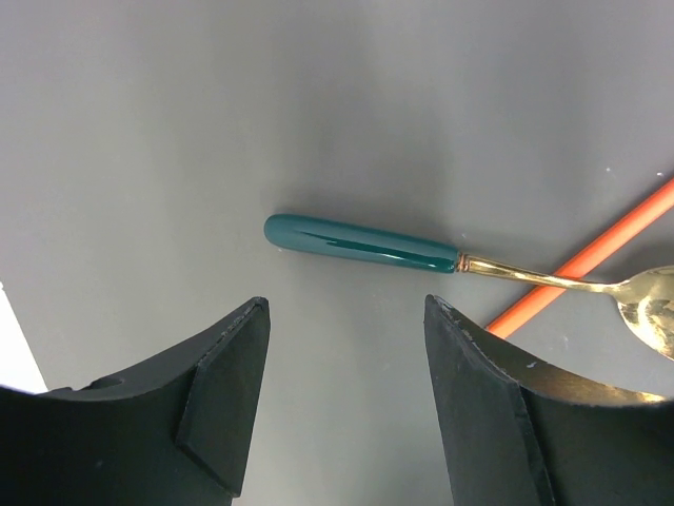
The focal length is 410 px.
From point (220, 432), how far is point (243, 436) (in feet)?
0.075

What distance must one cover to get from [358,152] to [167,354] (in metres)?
0.109

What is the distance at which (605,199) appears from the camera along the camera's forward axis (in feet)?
0.460

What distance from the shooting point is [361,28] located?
6.05 inches

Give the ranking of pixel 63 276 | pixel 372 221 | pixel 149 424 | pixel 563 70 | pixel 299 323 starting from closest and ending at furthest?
pixel 149 424
pixel 563 70
pixel 372 221
pixel 299 323
pixel 63 276

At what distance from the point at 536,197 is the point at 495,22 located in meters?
0.061

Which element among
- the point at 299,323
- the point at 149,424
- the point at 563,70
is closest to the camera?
the point at 149,424

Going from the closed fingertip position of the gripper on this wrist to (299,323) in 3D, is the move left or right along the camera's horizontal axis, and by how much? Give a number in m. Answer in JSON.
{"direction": "left", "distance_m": 0.022}

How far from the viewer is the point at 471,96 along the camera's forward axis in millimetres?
147

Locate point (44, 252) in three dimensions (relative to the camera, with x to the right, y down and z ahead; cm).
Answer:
(-19.8, -0.1, 27.0)

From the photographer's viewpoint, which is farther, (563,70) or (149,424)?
(563,70)

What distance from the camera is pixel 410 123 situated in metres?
0.157

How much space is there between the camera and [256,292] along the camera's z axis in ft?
0.691

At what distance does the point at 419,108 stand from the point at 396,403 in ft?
0.441

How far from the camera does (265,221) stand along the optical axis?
0.190 m

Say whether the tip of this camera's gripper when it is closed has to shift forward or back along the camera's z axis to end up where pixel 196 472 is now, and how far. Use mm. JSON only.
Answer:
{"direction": "back", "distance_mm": 68}

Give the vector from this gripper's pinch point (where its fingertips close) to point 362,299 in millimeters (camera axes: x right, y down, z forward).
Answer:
(8, 2, 39)

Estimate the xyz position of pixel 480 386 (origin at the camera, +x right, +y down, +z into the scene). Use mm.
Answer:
(29, 28, 87)

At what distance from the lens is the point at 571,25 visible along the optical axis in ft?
0.425

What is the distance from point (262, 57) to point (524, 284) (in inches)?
5.55

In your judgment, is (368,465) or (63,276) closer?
(368,465)

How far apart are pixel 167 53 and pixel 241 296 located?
0.121m

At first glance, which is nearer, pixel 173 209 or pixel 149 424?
pixel 149 424

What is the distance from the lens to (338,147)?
6.72 inches

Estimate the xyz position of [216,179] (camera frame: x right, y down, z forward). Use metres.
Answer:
(-0.061, -0.036, 0.199)

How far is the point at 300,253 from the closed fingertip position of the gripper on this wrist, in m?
0.053

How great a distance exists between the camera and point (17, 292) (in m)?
0.297
